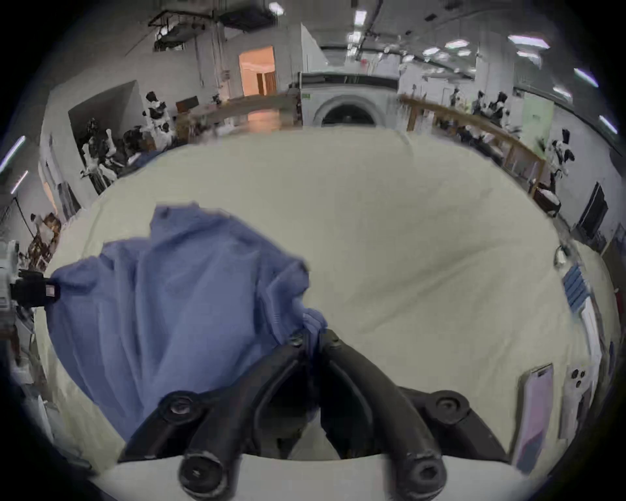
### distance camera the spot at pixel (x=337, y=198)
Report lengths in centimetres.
26.4cm.

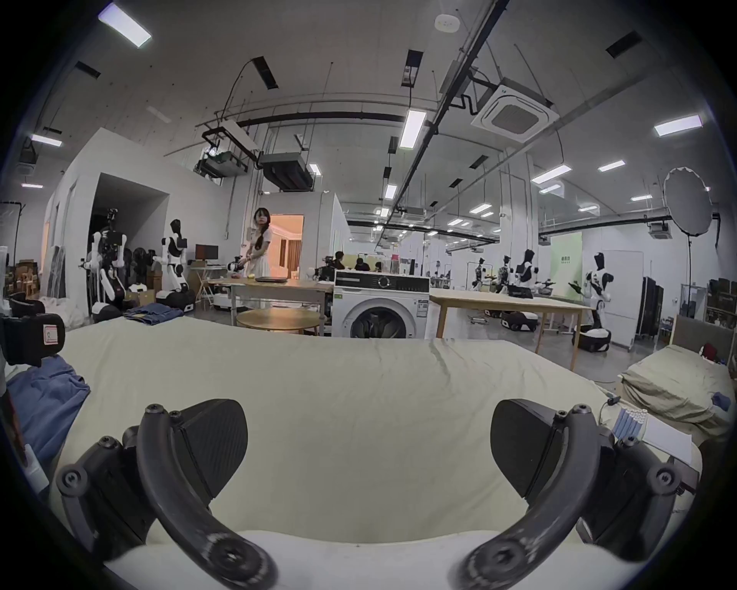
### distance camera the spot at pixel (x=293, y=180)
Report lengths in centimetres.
511.2cm.

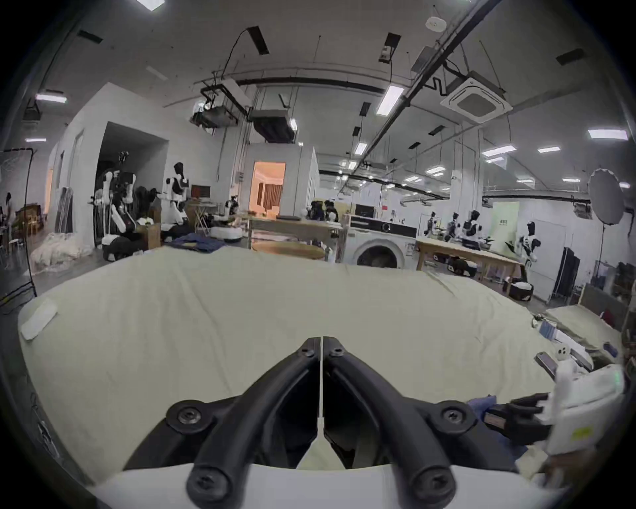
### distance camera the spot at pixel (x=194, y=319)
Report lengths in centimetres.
34.4cm.

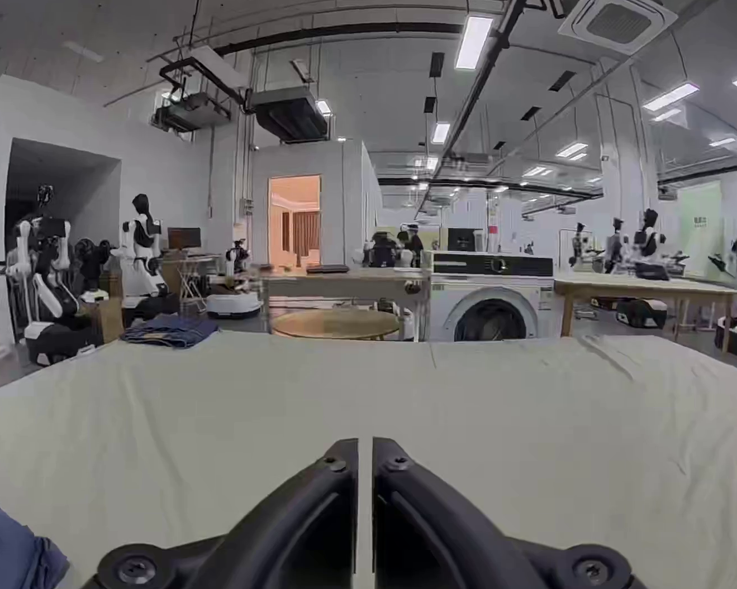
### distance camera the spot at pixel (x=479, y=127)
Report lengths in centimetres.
802.7cm.

